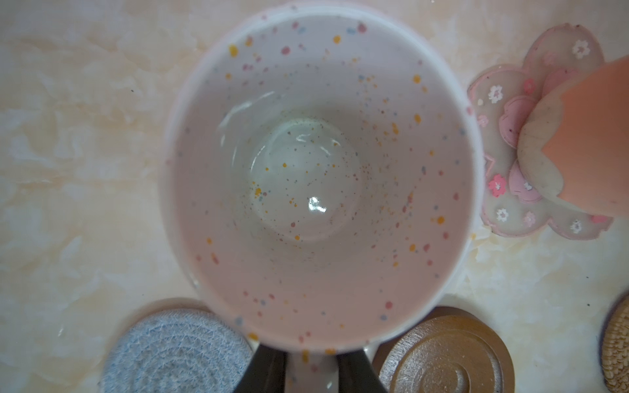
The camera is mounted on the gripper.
The speckled white mug at (320,177) and the spot at pixel (471,39) differ in depth, and the closer of them is the speckled white mug at (320,177).
The spot at pixel (550,158) is at a depth of 5.4 inches.
The distance between the lens and the spot at pixel (79,45) is 5.6 inches.
As far as I can tell, the spot at pixel (105,70) is 5.6 inches from the camera.
